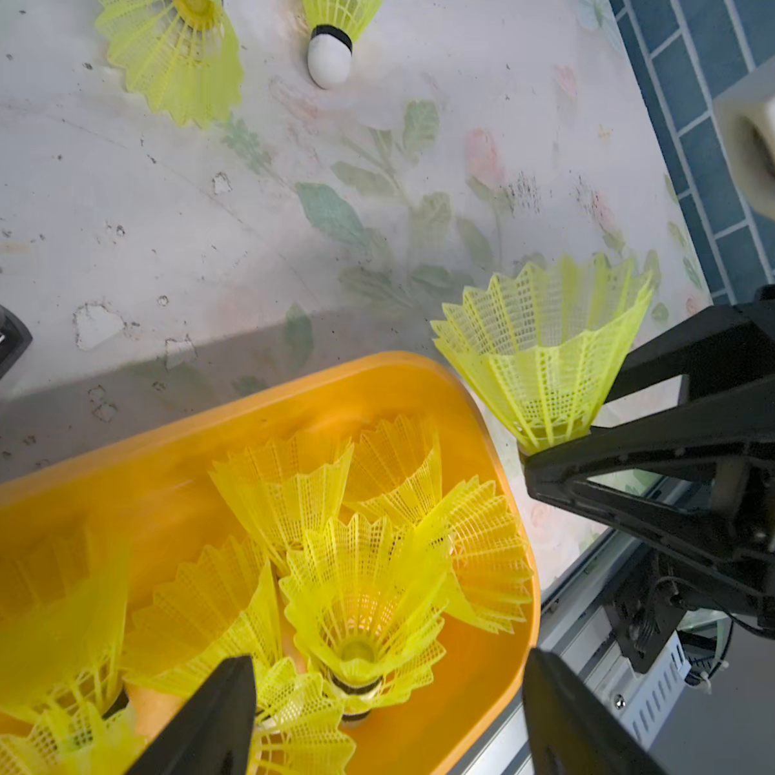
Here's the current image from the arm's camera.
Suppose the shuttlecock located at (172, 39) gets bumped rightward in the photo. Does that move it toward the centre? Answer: Yes.
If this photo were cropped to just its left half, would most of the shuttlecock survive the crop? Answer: Yes.
